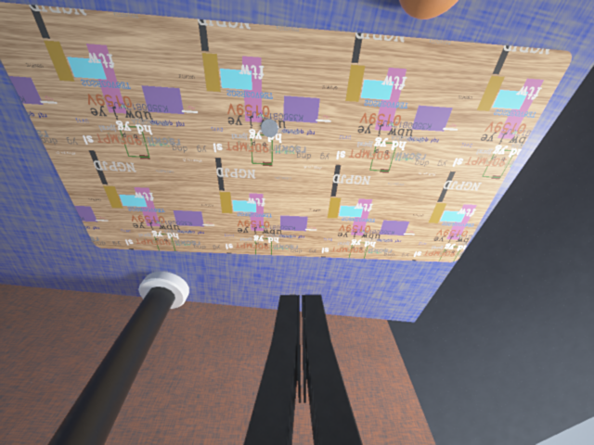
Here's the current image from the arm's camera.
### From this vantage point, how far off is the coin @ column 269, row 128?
31.5 centimetres

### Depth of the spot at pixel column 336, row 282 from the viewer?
47.9 centimetres

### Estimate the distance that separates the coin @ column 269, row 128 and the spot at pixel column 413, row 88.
19.3 centimetres

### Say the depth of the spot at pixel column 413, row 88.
29.4 centimetres

